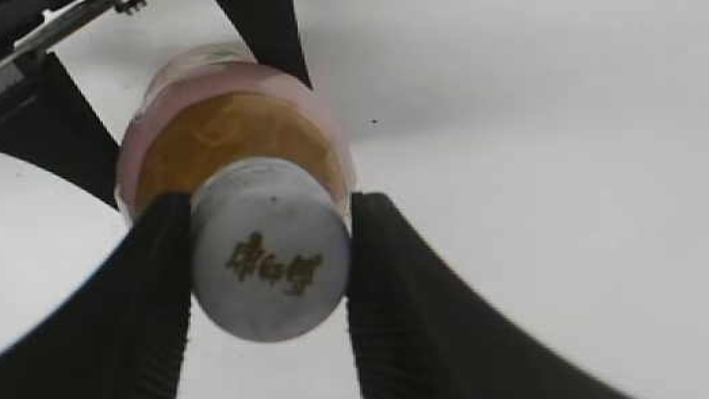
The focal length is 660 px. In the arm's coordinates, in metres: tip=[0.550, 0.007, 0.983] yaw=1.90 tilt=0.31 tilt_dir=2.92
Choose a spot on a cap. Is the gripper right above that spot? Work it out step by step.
Cap: at (269, 265)
Going straight down, the gripper lands at: (272, 244)
Error right in the picture ≈ -0.002 m
Error up in the picture ≈ 0.000 m
Picture right, in the arm's axes = (cos(yaw), sin(yaw)) = (cos(1.90), sin(1.90)) = (-0.323, 0.946)
Picture up, in the arm's axes = (-sin(yaw), cos(yaw)) = (-0.946, -0.323)
Move = error right * picture right + error up * picture up = -0.002 * (-0.323, 0.946) + 0.000 * (-0.946, -0.323) = (0.001, -0.002) m
New position = tip + move = (0.550, 0.007) + (0.001, -0.002) = (0.551, 0.005) m
Distance to move = sqrt(0.001^2 + (-0.002)^2) = 0.002 m
Lined up (within 0.02 m)? 0.002 < 0.02, so yes
